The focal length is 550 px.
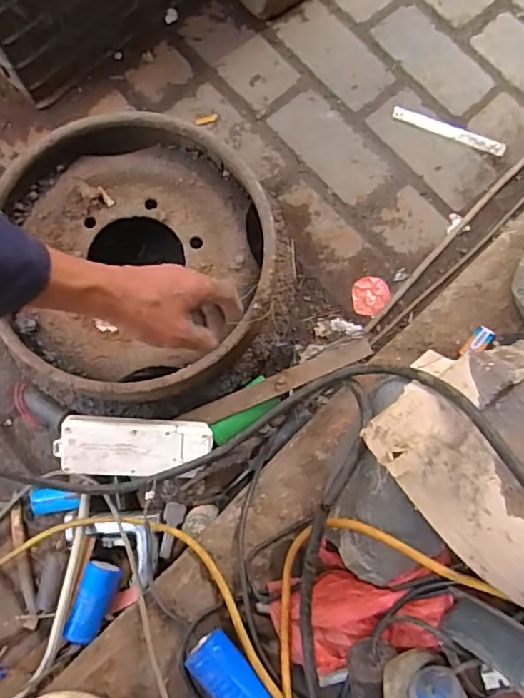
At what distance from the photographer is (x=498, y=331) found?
0.718 metres

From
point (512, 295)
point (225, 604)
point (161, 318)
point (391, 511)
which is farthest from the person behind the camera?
point (512, 295)

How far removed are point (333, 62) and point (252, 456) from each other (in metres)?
0.703

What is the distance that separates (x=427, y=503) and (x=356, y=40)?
0.857m

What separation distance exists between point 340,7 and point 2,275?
3.019 ft

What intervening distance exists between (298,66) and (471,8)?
0.349 meters

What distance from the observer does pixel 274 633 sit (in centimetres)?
59.4

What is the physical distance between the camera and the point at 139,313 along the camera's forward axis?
0.452m

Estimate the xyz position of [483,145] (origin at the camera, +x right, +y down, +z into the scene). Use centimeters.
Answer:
(38.4, -34.9, 96.9)

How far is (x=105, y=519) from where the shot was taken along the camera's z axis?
758 millimetres

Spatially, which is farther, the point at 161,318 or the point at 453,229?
the point at 453,229

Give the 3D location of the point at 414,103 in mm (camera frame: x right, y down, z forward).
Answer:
(267, -426, 988)

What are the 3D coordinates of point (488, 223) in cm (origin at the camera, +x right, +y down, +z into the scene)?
(38.1, -20.9, 93.2)

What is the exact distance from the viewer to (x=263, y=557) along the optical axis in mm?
640

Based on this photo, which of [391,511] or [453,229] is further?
[453,229]

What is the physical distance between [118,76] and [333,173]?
1.377 ft

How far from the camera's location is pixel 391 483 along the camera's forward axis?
0.541 meters

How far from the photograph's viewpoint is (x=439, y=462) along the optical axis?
0.526 meters

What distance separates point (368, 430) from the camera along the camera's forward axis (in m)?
0.556

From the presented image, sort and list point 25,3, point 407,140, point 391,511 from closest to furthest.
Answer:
1. point 391,511
2. point 25,3
3. point 407,140

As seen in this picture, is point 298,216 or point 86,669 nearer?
point 86,669

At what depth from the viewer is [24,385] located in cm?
83.5

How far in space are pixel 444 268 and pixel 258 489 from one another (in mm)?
491
